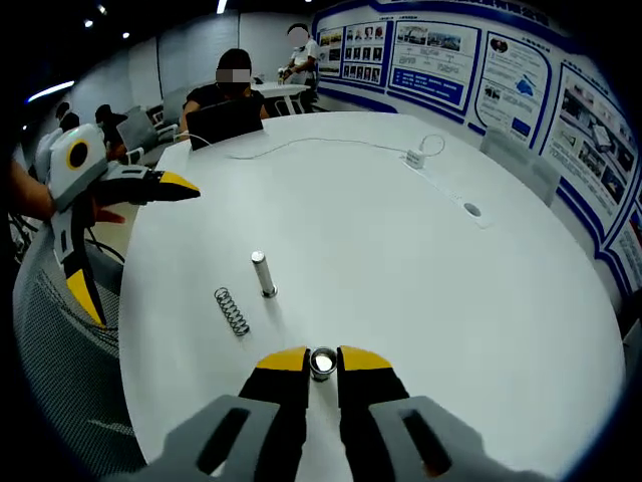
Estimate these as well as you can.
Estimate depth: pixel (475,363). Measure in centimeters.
Estimated at 15.4 cm.

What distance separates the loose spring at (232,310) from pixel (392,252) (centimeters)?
Straight line: 19.3 cm.

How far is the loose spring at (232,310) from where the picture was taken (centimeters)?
Around 18.0 cm.

